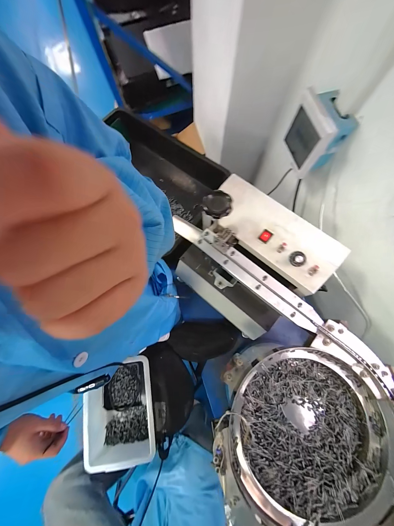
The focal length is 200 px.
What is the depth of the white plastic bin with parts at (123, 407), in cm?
64.3
